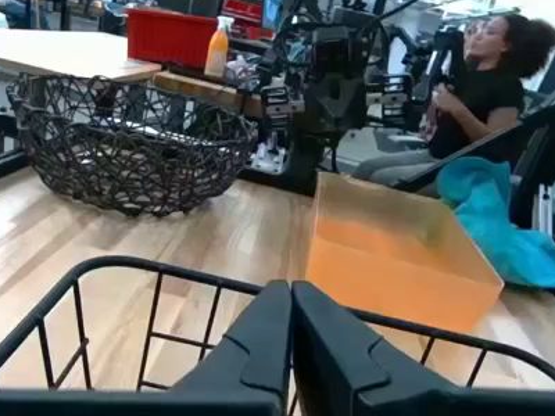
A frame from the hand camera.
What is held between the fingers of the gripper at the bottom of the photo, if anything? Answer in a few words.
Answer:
nothing
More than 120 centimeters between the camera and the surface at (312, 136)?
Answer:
no
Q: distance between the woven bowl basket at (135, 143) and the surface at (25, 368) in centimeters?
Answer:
25.7
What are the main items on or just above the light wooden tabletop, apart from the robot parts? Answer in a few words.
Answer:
woven basket, orange box, black wire basket, teal cloth
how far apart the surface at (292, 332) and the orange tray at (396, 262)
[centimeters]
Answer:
36.0
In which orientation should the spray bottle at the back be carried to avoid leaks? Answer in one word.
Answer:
upright
